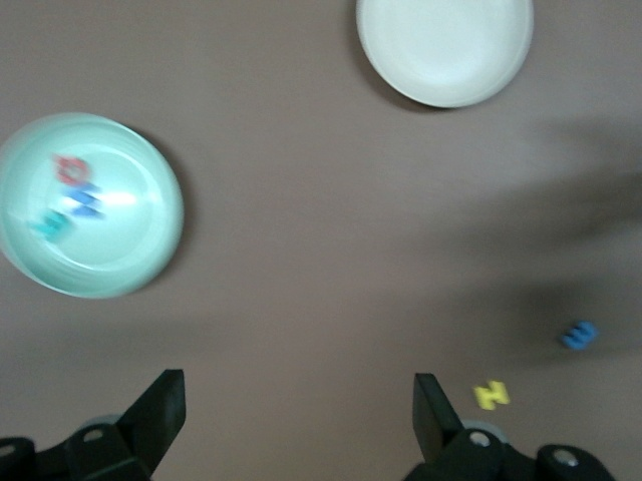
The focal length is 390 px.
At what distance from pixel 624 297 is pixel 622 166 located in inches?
6.71

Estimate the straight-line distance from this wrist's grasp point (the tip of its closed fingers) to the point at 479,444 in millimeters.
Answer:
81

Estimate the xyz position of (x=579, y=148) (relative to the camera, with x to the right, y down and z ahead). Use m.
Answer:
(0.323, -0.122, 0.488)

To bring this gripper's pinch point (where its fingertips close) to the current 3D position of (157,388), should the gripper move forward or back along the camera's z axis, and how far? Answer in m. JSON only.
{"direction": "back", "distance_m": 0.028}

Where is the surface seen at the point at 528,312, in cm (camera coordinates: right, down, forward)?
(26.4, 8.7, 50.0)

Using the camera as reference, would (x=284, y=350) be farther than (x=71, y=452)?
Yes

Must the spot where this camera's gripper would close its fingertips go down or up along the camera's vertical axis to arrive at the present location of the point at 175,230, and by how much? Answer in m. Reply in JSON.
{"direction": "up", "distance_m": 0.078}

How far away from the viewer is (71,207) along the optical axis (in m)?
0.442

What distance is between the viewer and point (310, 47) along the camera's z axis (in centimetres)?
45.5

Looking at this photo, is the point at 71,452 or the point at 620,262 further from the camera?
the point at 620,262

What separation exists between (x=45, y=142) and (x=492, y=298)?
55.8 cm

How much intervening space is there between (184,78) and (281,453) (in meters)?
0.472

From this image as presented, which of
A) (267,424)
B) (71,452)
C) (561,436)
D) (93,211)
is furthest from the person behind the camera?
(561,436)

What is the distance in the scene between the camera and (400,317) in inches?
19.22

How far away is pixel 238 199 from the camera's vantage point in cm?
46.2

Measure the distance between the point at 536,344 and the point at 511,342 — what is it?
35 millimetres

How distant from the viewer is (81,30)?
0.436 m

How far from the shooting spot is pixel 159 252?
1.449ft

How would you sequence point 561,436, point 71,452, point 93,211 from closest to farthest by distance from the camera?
point 71,452, point 93,211, point 561,436

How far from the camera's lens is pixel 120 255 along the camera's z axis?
0.449 m

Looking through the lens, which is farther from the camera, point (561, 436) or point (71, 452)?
point (561, 436)

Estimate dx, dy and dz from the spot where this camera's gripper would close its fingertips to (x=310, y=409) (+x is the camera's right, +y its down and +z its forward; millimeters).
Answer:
(-7, 145, 324)

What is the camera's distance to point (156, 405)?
12.8cm

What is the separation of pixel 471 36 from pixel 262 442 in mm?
561

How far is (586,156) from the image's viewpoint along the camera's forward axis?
0.490 meters

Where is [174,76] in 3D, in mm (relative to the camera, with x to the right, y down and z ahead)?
(-174, -195, 446)

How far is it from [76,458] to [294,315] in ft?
1.248
